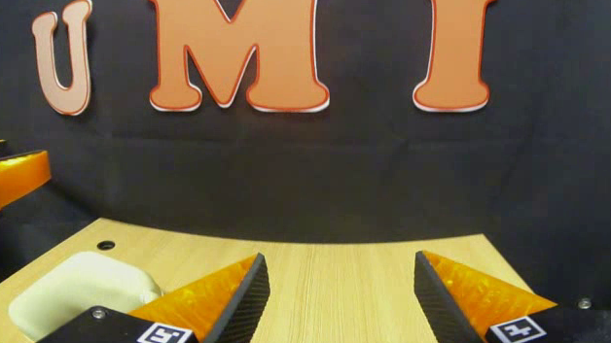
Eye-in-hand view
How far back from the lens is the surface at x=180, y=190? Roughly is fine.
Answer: 27 inches
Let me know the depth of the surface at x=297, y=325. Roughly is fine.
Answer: 20 inches
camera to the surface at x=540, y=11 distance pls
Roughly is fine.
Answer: 17 inches
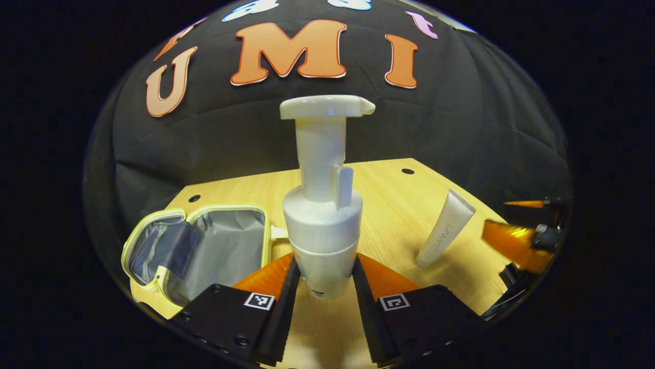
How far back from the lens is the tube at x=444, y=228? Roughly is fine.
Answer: 8 inches
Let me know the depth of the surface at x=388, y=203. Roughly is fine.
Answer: 18 inches
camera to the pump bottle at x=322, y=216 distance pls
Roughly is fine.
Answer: 3 inches
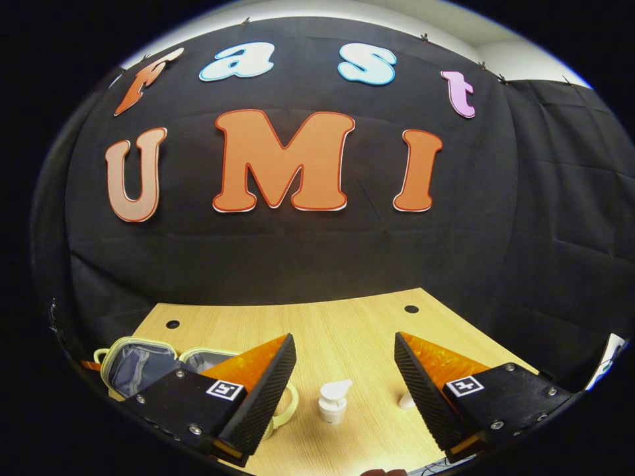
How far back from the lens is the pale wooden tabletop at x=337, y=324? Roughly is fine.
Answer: 24 inches
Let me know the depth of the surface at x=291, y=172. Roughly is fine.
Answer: 21 inches
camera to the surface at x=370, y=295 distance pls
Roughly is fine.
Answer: 30 inches
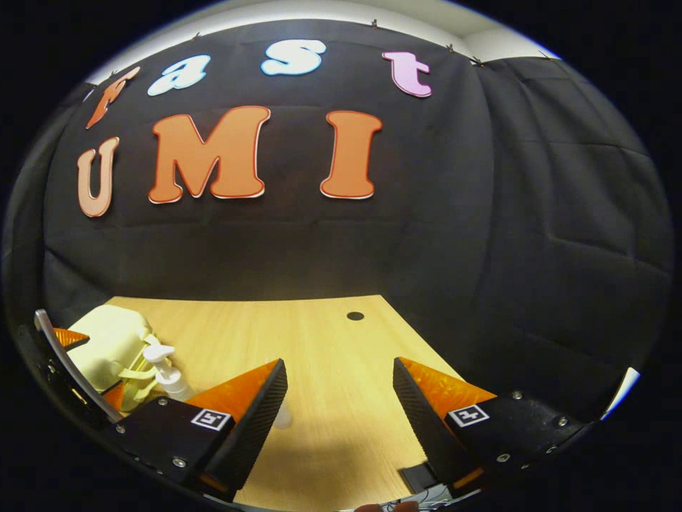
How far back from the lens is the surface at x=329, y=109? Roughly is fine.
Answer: 21 inches
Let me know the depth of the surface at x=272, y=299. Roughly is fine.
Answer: 29 inches
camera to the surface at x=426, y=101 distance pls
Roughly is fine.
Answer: 24 inches
